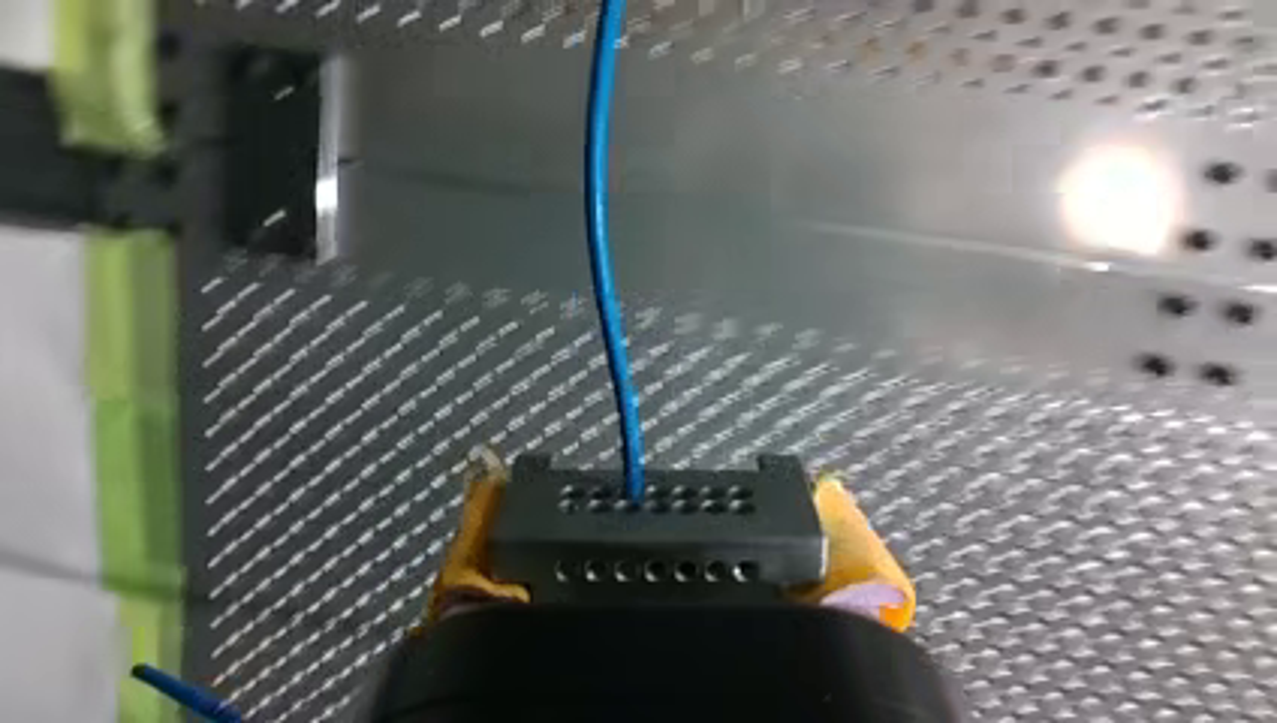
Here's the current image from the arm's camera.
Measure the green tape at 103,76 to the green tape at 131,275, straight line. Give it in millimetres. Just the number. 100
